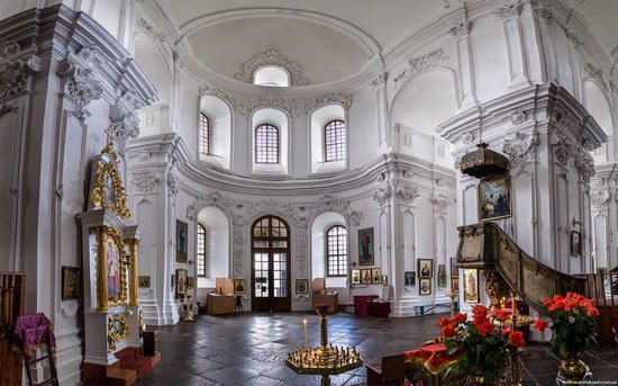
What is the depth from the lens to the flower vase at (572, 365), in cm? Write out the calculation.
Edge pixels: (558, 368), (586, 368)
True span across the line of sight ≈ 26.4 cm
Apparent span = 586 − 558 = 28 px
Focal length ≈ 490 px
Depth = focal length × true span / apparent span = 490 × 26.4 / 28 = 462.0 cm
